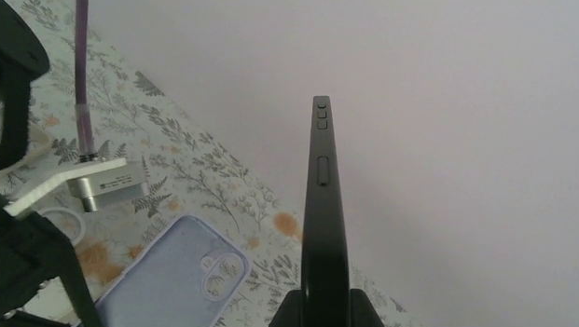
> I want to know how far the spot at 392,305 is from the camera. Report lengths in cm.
~59.1 centimetres.
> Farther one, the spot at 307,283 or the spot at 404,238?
The spot at 404,238.
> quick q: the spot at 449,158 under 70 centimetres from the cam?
Yes.
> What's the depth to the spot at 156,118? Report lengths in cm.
~61.4 centimetres.
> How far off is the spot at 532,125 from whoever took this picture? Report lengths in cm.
~40.3 centimetres.
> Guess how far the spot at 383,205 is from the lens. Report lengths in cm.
~53.9 centimetres.
